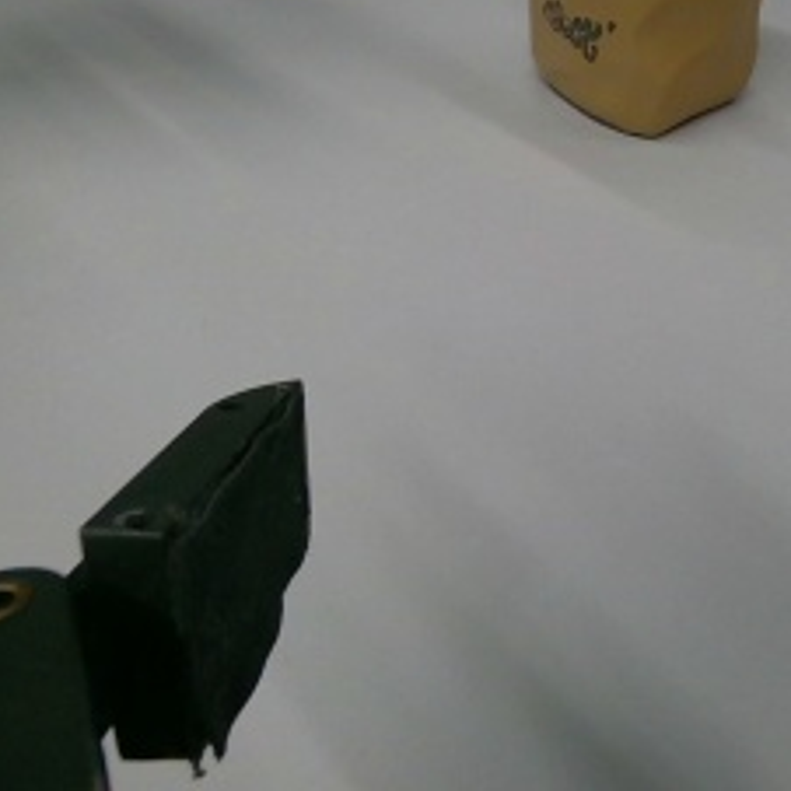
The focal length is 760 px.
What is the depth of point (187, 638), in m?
0.07
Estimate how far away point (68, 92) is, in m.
0.33
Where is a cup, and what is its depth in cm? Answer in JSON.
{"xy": [649, 29], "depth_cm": 24.1}
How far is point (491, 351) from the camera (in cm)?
21.0
